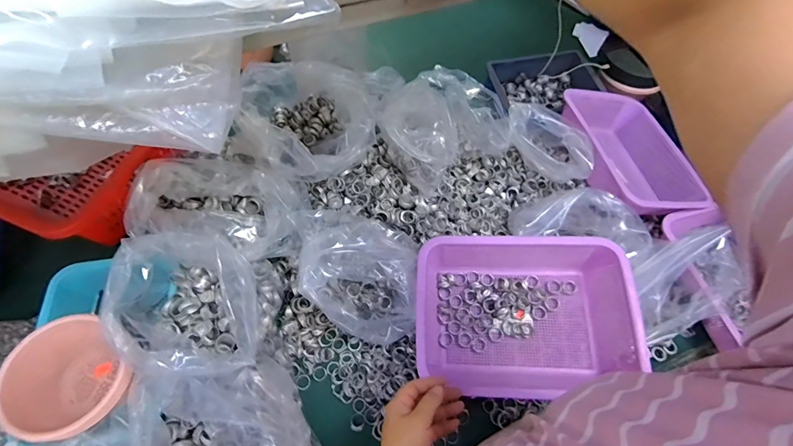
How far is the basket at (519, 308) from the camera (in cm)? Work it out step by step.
Endpoints: (415, 320), (644, 322)
Physical size ≈ 33.8 cm
Size in pixels = sqrt((644 - 415)^2 + (322 - 320)^2) = 229 px
Focal length ≈ 370 px
Distance from the camera = focal length * physical size / size in pixels = 370 * 33.8 / 229 = 54.6 cm
